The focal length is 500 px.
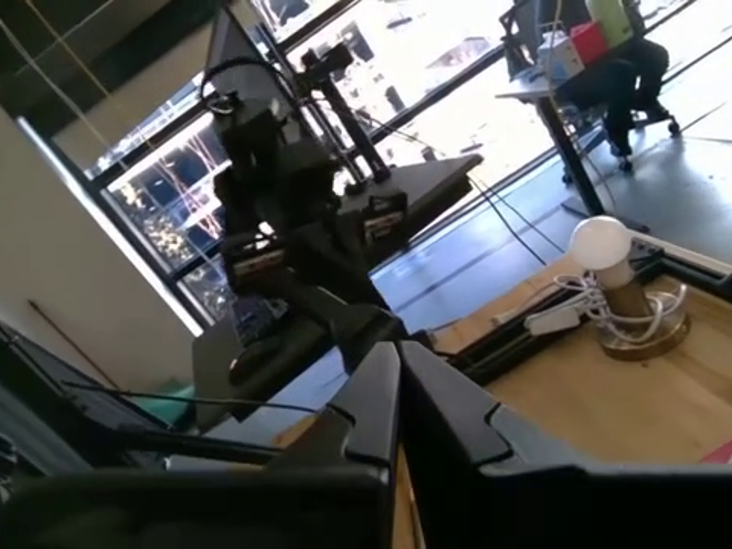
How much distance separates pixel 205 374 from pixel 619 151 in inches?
107.58

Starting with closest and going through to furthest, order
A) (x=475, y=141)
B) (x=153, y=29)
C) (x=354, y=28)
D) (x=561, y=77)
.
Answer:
(x=561, y=77)
(x=153, y=29)
(x=354, y=28)
(x=475, y=141)

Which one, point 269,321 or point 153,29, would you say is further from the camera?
point 153,29

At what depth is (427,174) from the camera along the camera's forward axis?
1.135m

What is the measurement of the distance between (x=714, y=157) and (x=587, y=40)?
1032 mm

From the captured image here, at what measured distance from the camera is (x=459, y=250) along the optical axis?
10.828ft

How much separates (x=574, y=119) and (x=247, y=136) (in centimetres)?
287.1

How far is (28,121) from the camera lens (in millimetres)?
3077

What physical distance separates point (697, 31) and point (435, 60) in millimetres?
1800

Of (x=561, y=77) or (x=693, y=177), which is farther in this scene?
(x=693, y=177)

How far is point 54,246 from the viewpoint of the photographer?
321.8cm

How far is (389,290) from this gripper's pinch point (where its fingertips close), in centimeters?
334.4

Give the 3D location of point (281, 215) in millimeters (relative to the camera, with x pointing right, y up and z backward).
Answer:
(-79, 55, -459)

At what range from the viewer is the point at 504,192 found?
11.914 feet

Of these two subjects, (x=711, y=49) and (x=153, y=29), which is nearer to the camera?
(x=153, y=29)

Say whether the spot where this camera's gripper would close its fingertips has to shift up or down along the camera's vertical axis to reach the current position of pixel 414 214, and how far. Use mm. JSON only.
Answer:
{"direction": "up", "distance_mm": 139}

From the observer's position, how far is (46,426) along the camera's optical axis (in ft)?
1.937

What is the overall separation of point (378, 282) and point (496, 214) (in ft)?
3.174

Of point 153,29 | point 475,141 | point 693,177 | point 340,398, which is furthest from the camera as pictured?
point 475,141

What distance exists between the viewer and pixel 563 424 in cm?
52.0

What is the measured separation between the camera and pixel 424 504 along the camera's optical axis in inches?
3.19

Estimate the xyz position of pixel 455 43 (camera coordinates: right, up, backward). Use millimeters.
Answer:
(613, 1595, -3405)

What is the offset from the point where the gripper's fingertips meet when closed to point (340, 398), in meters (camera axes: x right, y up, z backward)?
(-0.012, -0.001, 0.034)

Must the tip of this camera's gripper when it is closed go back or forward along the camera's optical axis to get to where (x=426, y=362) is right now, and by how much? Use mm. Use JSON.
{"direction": "back", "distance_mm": 18}

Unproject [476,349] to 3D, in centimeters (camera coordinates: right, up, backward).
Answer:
(15.2, -10.4, -68.6)

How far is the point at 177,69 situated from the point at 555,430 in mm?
3311

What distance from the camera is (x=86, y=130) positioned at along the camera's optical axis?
3.144 meters
